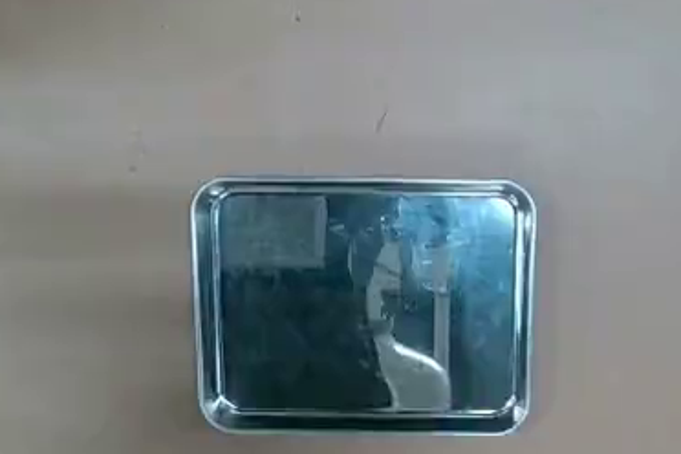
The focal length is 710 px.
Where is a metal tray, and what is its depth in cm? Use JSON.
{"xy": [365, 302], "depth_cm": 57.0}
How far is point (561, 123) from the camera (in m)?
0.552
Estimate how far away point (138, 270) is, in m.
0.571
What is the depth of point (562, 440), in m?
0.592
